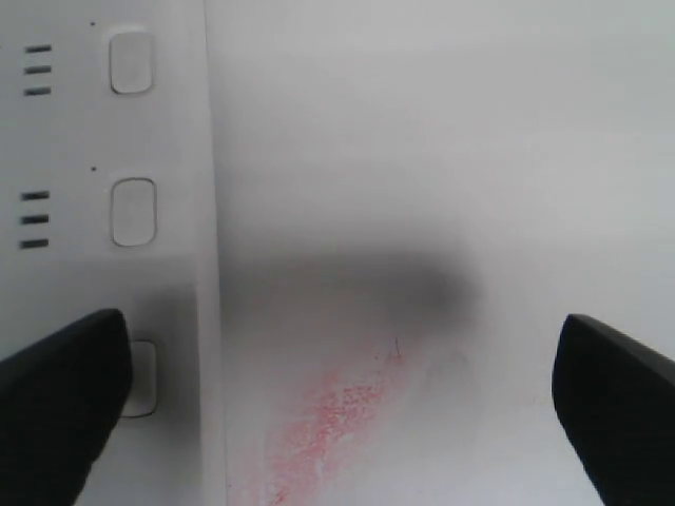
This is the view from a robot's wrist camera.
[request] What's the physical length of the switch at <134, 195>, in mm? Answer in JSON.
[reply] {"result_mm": 17}
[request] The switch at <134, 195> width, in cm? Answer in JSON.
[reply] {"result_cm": 1}
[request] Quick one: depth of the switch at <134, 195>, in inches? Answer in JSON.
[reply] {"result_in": 5}
